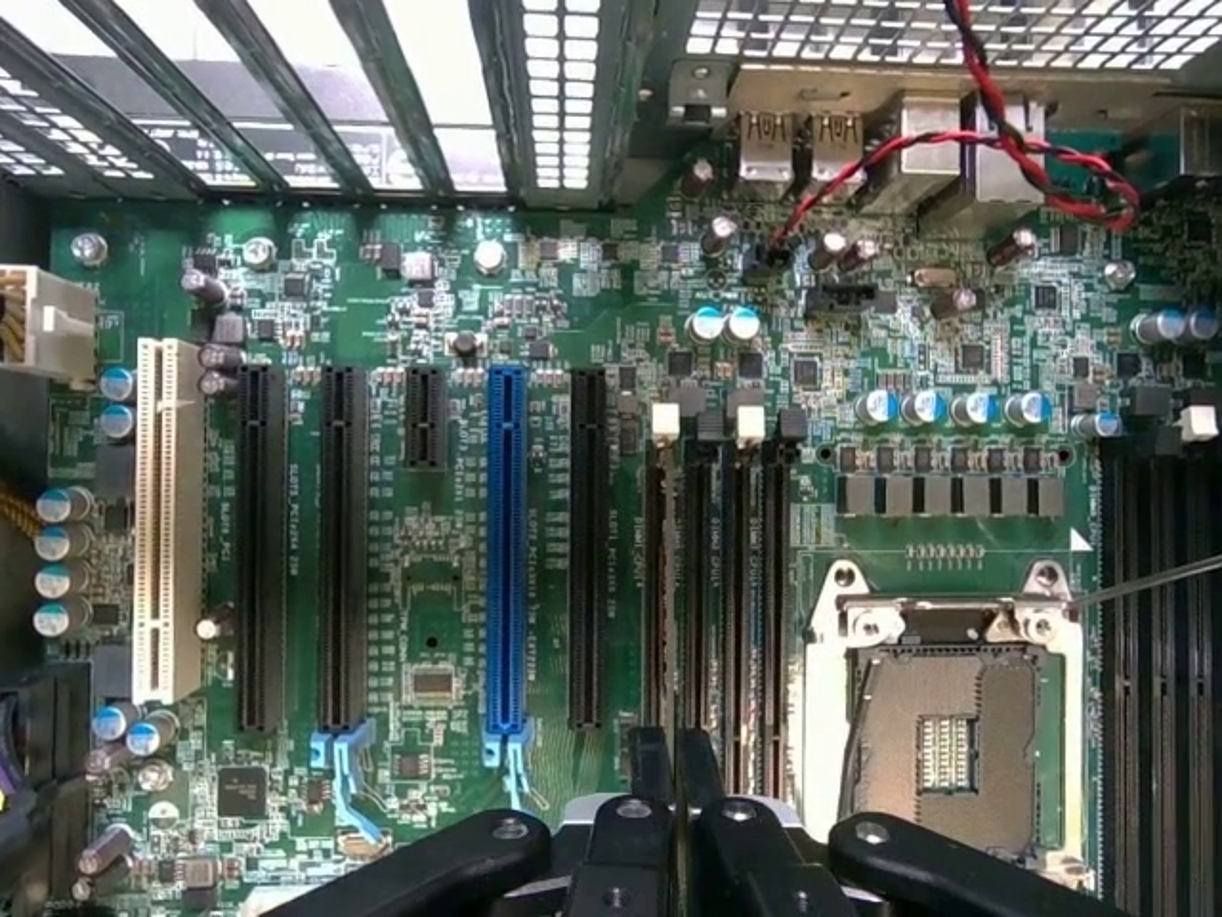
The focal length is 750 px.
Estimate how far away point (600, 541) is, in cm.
19.2
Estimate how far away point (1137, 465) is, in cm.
20.0
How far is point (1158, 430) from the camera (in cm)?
18.6
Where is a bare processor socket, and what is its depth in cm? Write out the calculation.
Pixel: (948, 719)
Endpoints: (800, 722), (1079, 722)
Size in the image = 1079 - 800 = 279 px
Actual size: about 7.7 cm
Depth = focal length * actual size / size in the image = 750 * 7.7 / 279 = 20.7 cm
